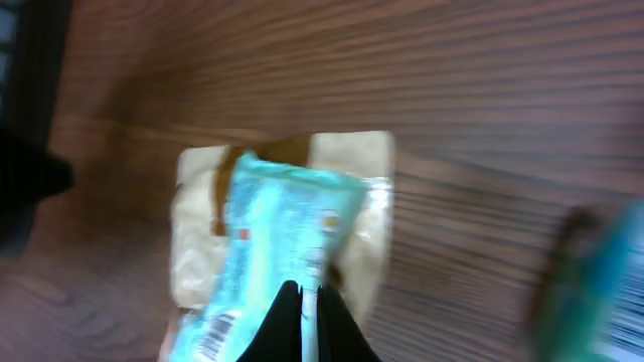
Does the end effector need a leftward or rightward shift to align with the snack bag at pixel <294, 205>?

Pretty sure it's left.

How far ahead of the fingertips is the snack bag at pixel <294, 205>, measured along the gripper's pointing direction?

It's 2.4in.

